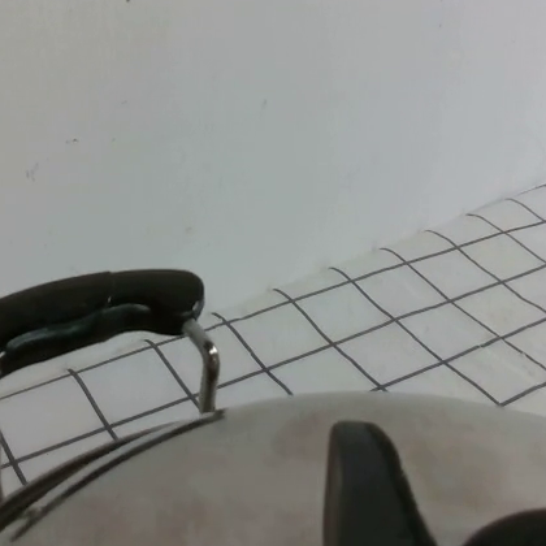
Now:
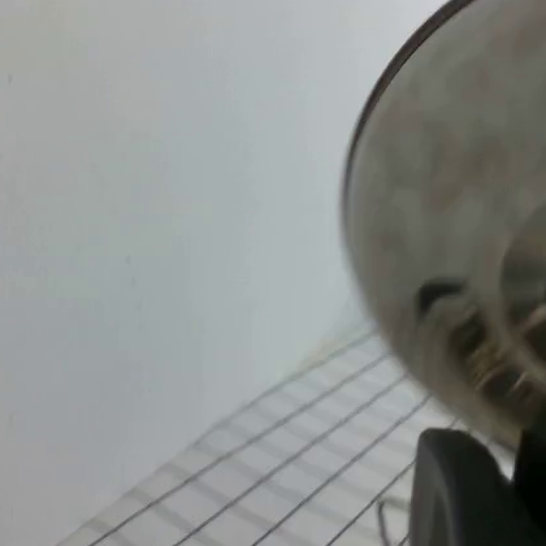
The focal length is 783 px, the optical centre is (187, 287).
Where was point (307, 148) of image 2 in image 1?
out of view
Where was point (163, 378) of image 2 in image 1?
[472, 112]
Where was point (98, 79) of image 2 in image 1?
out of view
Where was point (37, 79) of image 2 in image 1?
out of view
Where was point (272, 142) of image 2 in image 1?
out of view
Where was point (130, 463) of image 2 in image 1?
[416, 208]
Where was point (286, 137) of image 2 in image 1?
out of view
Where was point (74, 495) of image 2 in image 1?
[348, 226]
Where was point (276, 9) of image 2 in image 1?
out of view
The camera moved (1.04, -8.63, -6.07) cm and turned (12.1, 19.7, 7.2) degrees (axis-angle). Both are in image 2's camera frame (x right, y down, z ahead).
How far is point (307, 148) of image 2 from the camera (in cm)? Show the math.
Match in image 1: out of view, so can't triangulate
Depth ≈ 73.2 cm
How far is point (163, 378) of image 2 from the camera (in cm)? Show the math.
Match in image 1: (472, 112)
Lens distortion: small
Without the rotation = (472, 112) rotated by (-12.1, -19.7, -7.2) degrees = (176, 271)
Disparity in y = 271 - 378 = -107 px
Pixels from centre = 271 - 287 = -16 px
Depth = (focal length · move down - pixels from centre · move ahead) / disparity = (783 · (-8.63) - (-16) · (-6.07)) / (-107) = (-6757.29 - 97.12) / (-107) = -6854.41 / (-107) = 64.1 cm
